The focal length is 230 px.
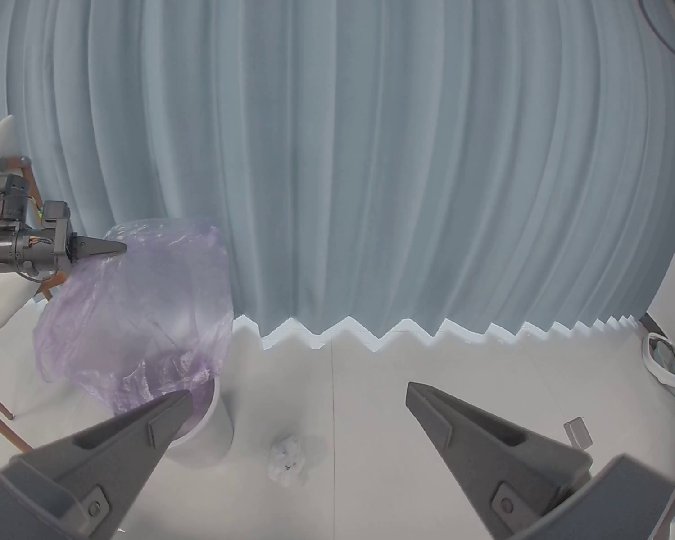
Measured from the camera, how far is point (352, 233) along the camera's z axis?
61.0 centimetres

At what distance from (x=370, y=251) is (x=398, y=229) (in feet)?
0.36

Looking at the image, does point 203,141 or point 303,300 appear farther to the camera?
point 303,300

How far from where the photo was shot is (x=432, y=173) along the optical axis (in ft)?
1.67

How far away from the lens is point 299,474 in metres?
0.40

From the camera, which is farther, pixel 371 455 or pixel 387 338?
pixel 387 338

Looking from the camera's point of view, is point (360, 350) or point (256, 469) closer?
point (256, 469)

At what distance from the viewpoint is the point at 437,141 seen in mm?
470

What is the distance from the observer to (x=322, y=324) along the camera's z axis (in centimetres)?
72.4

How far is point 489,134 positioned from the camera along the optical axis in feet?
1.49

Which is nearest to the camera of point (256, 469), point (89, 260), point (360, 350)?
point (89, 260)

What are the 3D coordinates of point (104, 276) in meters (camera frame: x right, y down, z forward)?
(-0.320, 0.006, 0.227)

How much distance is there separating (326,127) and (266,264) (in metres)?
0.36

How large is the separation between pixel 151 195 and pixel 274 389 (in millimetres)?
648

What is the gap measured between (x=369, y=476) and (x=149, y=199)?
897mm

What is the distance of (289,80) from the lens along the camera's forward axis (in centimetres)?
42.9

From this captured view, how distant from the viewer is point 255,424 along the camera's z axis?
0.49 metres

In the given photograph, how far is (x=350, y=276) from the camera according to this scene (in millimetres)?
691

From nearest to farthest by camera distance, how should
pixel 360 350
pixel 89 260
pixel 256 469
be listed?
pixel 89 260 → pixel 256 469 → pixel 360 350

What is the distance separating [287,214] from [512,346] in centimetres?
86.8

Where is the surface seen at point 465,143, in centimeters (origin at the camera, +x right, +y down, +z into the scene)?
(30.4, -29.1, 48.1)

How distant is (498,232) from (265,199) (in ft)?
2.01

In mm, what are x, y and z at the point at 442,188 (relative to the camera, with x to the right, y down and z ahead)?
(255, -193, 531)
